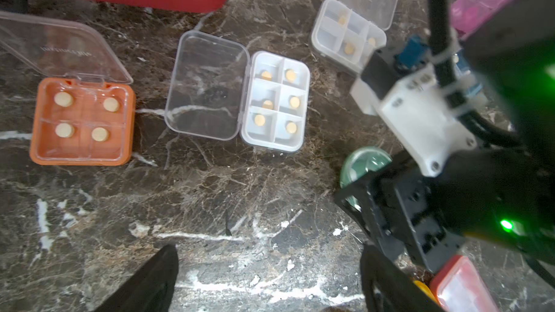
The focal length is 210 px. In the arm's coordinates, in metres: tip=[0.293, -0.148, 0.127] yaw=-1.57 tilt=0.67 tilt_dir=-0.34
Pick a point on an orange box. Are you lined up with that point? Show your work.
Orange box: at (83, 122)
Where the gripper would land if lowered straight down: (238, 213)
Gap right in the picture ≈ -0.134 m
Gap up in the picture ≈ 0.076 m
Picture right, in the arm's axes = (cos(yaw), sin(yaw)) = (cos(-1.57), sin(-1.57)) = (0.001, -1.000)
Picture up, in the arm's axes = (-sin(yaw), cos(yaw)) = (1.000, 0.001)
Move = gap right * picture right + gap up * picture up = -0.134 * (0.001, -1.000) + 0.076 * (1.000, 0.001) = (0.076, 0.134) m
New position = tip + move = (0.293, -0.148) + (0.076, 0.134) = (0.369, -0.014) m
Length of the move = sqrt(0.076^2 + 0.134^2) = 0.154 m
Lined up (within 0.02 m)? 0.154 >= 0.02, so no
